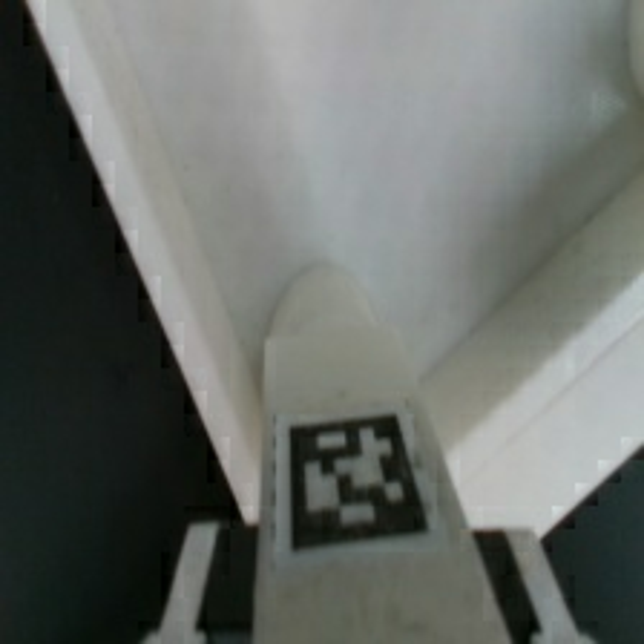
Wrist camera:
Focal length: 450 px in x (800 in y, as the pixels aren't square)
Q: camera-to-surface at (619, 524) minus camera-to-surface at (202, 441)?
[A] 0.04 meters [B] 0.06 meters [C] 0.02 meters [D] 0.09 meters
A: C
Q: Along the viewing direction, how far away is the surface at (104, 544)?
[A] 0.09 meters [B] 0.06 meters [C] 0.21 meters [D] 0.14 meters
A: D
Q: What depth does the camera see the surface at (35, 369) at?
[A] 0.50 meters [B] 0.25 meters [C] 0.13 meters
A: C
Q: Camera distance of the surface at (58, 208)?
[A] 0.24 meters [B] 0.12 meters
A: B
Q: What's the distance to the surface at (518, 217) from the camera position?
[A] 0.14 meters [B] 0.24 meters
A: A
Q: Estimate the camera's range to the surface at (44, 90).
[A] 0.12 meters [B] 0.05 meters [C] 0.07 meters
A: A
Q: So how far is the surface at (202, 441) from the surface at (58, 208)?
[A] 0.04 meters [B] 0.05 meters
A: B
